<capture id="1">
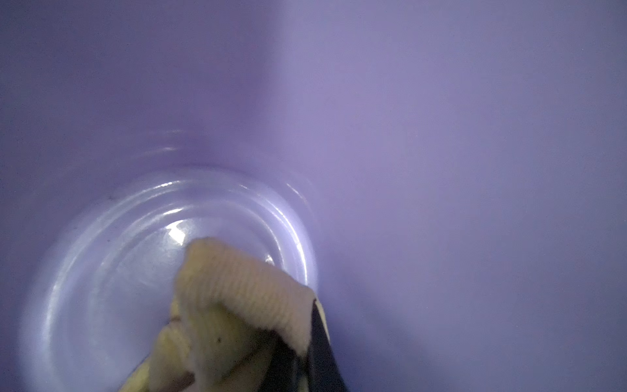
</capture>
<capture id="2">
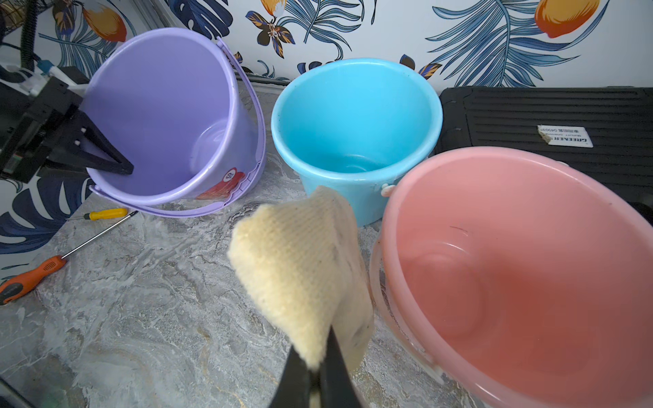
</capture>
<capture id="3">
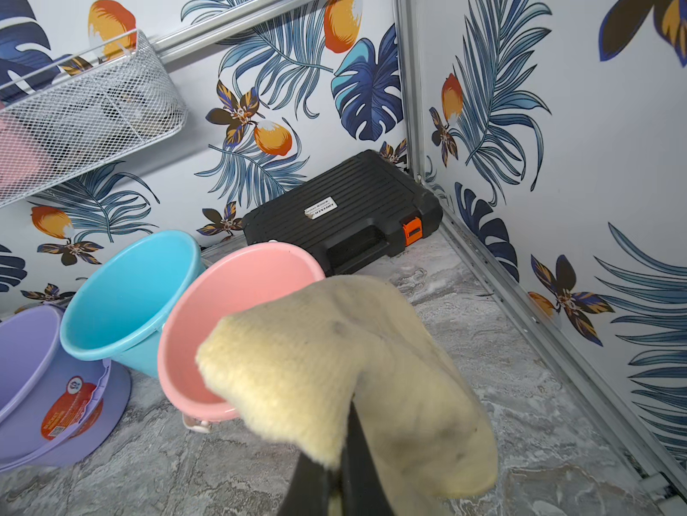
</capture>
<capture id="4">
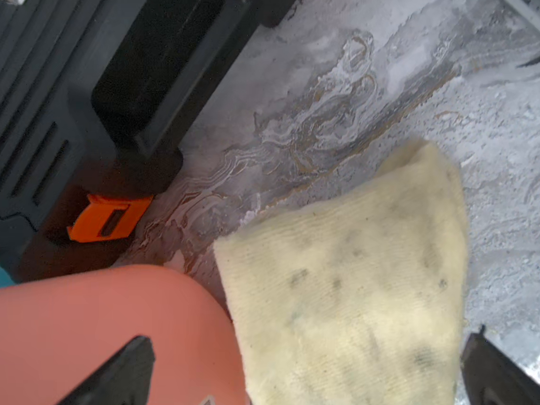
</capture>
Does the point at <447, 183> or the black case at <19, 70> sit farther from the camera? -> The black case at <19, 70>
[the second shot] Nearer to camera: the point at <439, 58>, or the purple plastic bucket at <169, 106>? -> The purple plastic bucket at <169, 106>
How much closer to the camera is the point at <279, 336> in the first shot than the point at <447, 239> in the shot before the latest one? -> 20.4 inches
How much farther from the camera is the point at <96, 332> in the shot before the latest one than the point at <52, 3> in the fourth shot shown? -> 9.8 inches
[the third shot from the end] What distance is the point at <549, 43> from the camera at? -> Roughly 15.7 inches
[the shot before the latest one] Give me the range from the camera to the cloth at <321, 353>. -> Roughly 3.1 inches
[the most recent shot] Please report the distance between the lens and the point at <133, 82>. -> Roughly 8.7 inches
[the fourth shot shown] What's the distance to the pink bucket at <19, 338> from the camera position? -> Roughly 5.5 inches
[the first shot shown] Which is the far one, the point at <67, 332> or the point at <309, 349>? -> The point at <67, 332>
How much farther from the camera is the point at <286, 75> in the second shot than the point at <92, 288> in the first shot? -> 21.9 inches
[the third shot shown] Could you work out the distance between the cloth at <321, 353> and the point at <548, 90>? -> Roughly 15.6 inches
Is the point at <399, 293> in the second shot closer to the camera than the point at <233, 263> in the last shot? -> No
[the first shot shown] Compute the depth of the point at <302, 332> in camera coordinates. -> Roughly 2.8 inches
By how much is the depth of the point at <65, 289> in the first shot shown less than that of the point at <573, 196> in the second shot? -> 4.8 inches
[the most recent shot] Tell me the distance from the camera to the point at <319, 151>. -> Roughly 8.5 inches
